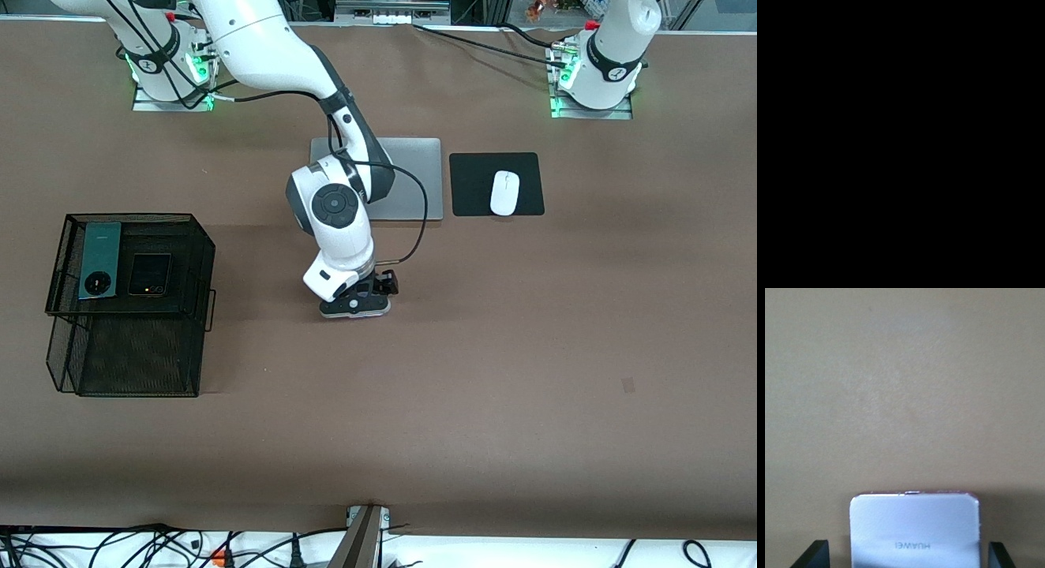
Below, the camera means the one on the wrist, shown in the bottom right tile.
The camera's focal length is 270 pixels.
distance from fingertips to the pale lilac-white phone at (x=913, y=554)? 1.5 cm.
